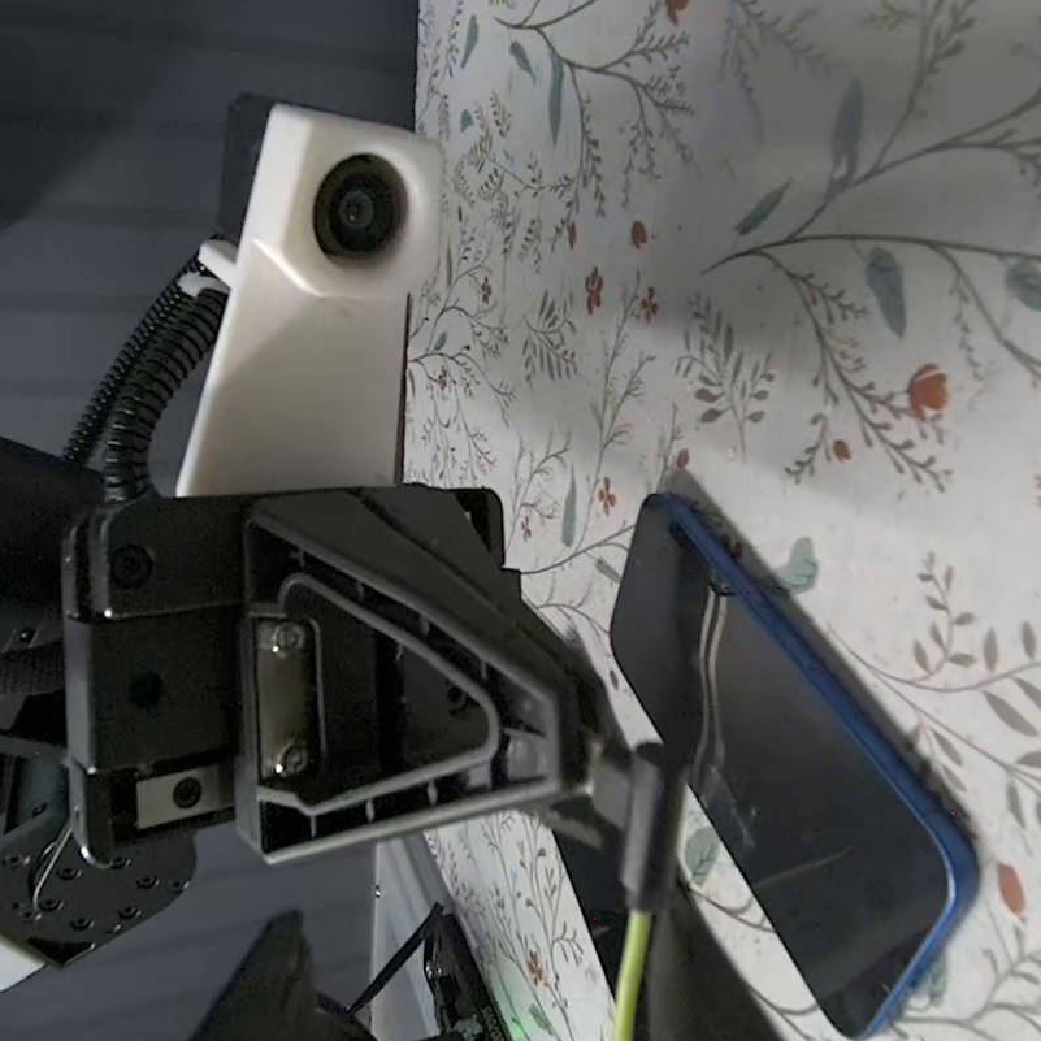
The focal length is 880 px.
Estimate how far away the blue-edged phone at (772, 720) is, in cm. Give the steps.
True span ≈ 14.4 cm
Edges: (643, 507), (922, 968)
Apparent span = sqrt((922 - 643)^2 + (968 - 507)^2) = 539 px
Depth = focal length * true span / apparent span = 880 * 14.4 / 539 = 23.5 cm
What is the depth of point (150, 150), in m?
0.61
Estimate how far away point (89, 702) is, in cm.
15.4
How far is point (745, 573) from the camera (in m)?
0.26
